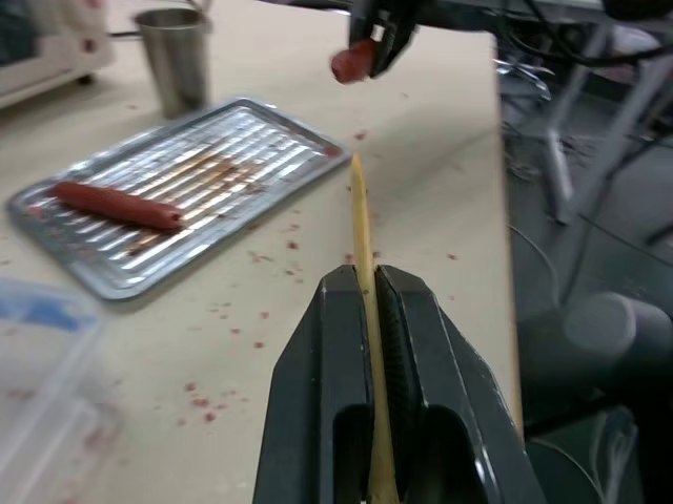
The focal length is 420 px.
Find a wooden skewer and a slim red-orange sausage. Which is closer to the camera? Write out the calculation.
Wooden skewer: at (382, 471), depth: about 6.6 cm
Slim red-orange sausage: at (106, 202), depth: about 27.5 cm
Compare the depths: 6.6 < 27.5
Closer to the camera: wooden skewer
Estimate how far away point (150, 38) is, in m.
0.35
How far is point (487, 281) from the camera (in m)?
0.26
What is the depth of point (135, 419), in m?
0.18
